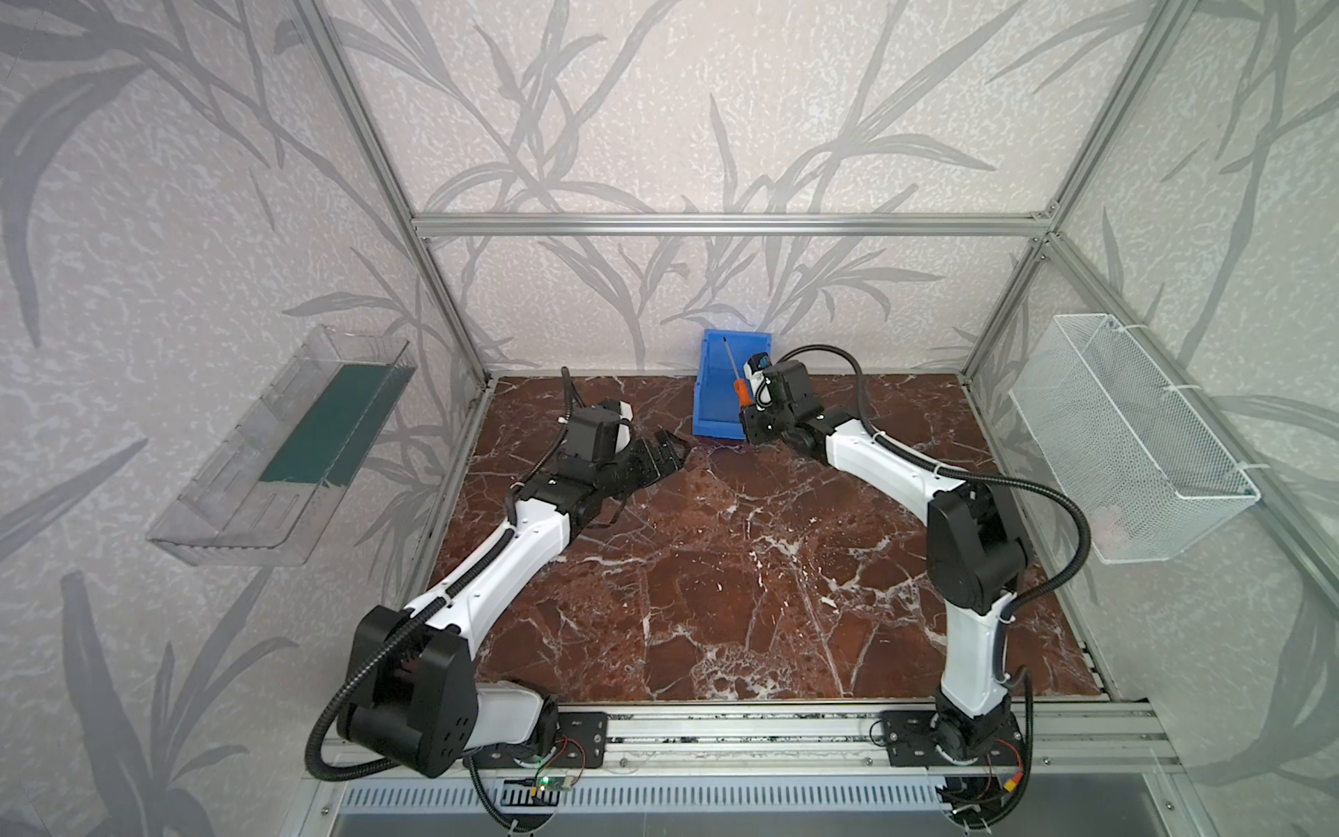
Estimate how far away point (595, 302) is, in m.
1.12
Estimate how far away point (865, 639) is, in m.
0.85
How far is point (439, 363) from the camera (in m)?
1.10
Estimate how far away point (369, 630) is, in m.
0.42
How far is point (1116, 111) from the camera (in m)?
0.81
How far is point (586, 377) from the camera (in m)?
1.25
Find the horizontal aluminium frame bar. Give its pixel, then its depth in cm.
(422, 224), 95.5 cm
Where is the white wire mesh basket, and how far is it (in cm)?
(1159, 493), 62.3 cm
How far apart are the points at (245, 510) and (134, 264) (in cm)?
29.5
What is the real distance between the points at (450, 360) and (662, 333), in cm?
48.1
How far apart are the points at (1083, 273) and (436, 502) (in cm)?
129.6
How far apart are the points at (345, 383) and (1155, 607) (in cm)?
126.8
